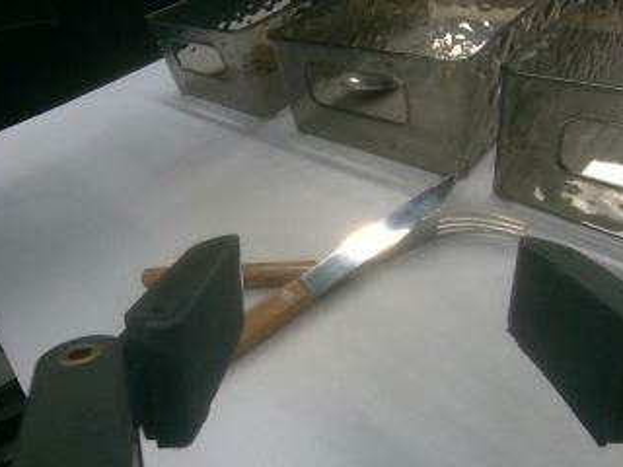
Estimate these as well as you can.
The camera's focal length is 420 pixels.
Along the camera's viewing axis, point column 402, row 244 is 21.7 cm out.
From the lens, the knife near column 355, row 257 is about 21.1 cm away.
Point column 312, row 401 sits 17.7 cm from the camera.
